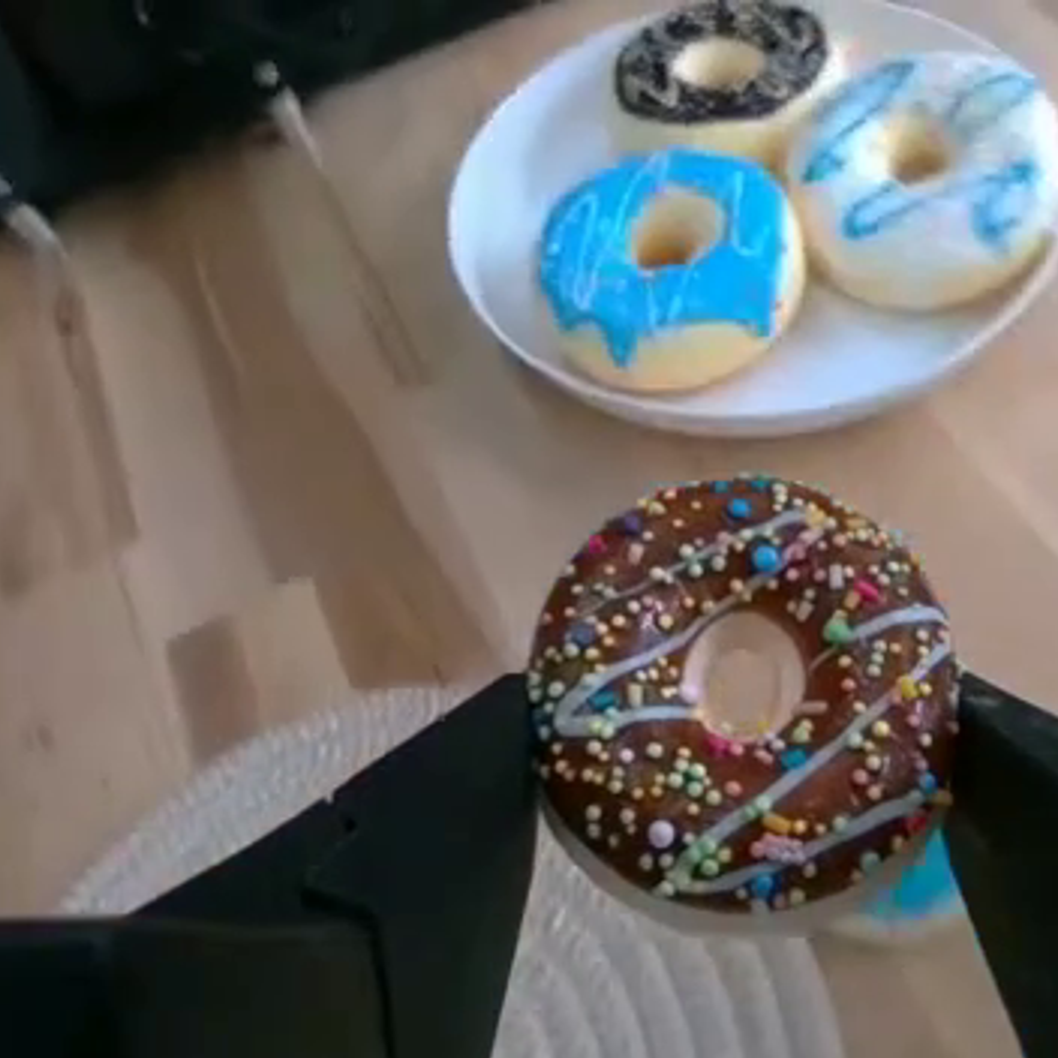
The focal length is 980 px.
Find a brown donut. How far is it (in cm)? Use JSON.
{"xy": [740, 822], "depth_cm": 9.0}
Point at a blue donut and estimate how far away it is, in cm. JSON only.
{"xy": [608, 296], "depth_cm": 28.0}
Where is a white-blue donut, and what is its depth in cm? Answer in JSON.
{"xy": [927, 163], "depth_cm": 29.0}
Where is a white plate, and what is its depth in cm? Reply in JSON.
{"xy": [861, 359], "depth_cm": 28.4}
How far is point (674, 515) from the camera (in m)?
0.108
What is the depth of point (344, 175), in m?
0.378
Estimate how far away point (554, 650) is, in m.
0.102
